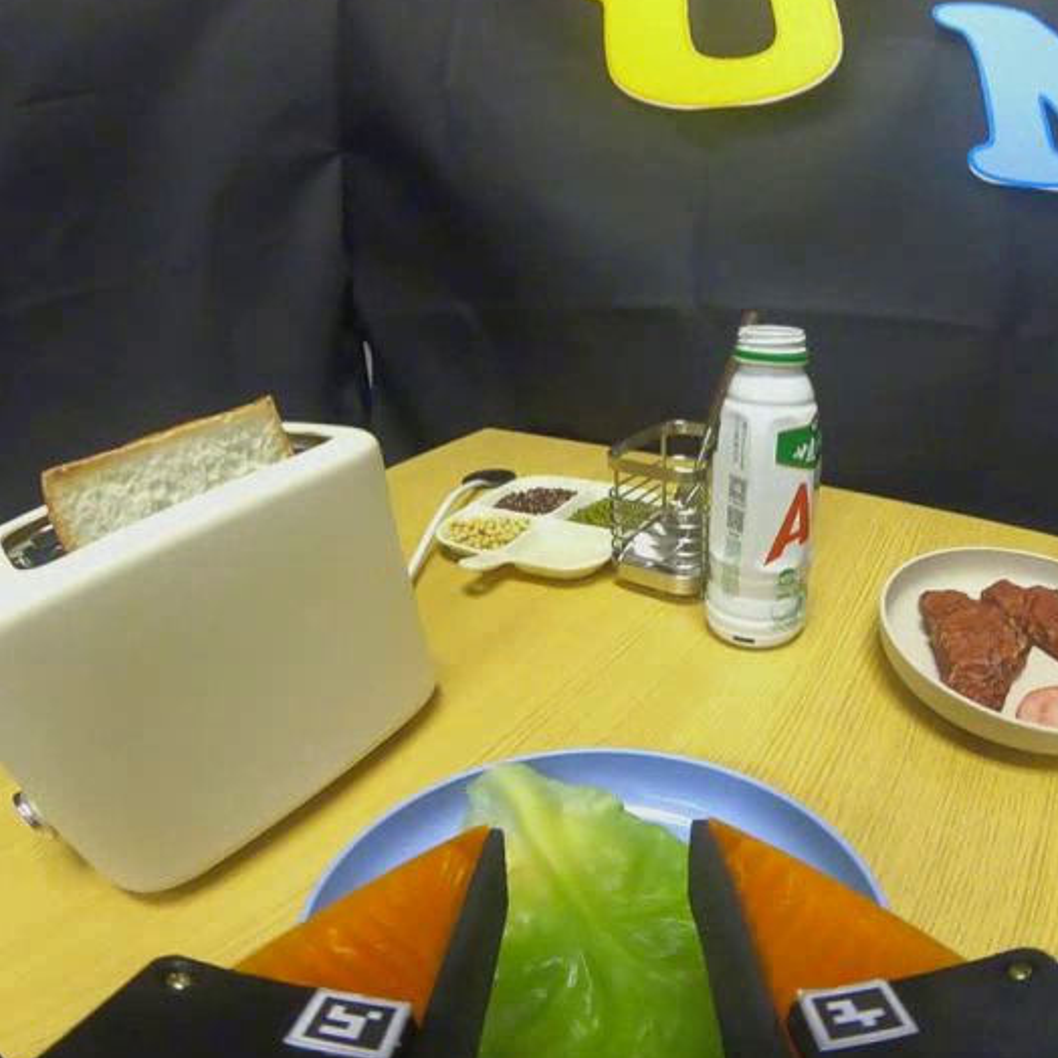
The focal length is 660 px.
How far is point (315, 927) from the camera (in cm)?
9.2
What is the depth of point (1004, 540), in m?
0.498
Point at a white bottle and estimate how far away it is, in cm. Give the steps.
Pixel: (764, 483)
Endpoints: (707, 485), (818, 487)
Apparent size = √((818 - 707)² + (487 - 485)²) = 111 px
Physical size ≈ 6.1 cm
Distance from the camera = focal length · physical size / apparent size = 660 · 6.1 / 111 = 36.3 cm
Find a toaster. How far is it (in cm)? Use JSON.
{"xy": [180, 665], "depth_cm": 21.5}
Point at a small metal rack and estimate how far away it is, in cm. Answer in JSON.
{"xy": [655, 507], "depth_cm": 45.0}
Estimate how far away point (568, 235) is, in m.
0.656
